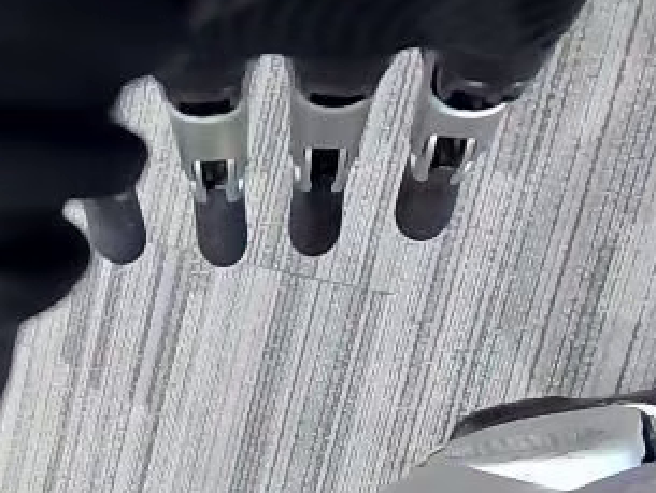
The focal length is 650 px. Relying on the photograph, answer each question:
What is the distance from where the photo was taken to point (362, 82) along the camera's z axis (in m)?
0.126

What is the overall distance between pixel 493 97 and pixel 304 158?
1.71 inches

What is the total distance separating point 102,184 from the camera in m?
0.065

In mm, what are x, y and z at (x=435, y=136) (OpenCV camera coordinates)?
(22, -23, 151)

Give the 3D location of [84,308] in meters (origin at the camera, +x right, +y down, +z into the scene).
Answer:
(-0.250, 0.062, 0.644)

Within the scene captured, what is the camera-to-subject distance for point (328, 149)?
0.514 ft

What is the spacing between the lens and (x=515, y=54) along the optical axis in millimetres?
107

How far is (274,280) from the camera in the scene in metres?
0.589

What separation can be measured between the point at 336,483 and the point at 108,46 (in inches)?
20.94

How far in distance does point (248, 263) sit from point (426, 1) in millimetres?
517

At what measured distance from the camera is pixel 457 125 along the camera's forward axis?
147mm

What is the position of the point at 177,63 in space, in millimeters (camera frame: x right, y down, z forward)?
(-19, -22, 82)

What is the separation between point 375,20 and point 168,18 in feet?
0.114

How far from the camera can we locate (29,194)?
54 mm

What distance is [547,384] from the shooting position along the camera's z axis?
515mm

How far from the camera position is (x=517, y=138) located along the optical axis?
55.5 cm
